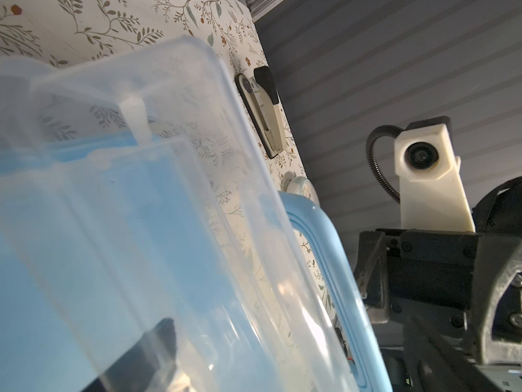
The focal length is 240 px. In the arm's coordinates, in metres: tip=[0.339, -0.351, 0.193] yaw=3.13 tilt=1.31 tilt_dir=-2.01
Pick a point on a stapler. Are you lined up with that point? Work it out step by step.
Stapler: at (267, 115)
Spot straight below the gripper: (79, 352)
Error right in the image ≈ 0.139 m
Error up in the image ≈ 0.360 m
Image right, in the arm's axes = (cos(yaw), sin(yaw)) = (cos(3.13), sin(3.13)) = (-1.000, 0.012)
Image up, in the arm's axes = (-sin(yaw), cos(yaw)) = (-0.012, -1.000)
Move = error right × image right + error up × image up = 0.139 × (-1.000, 0.012) + 0.360 × (-0.012, -1.000) = (-0.143, -0.358) m
Target = tip + move = (0.339, -0.351) + (-0.143, -0.358) = (0.196, -0.709) m
Length of the move = √((-0.143)² + (-0.358)²) = 0.386 m
Lined up (within 0.02 m)? 0.386 ≥ 0.02, so no
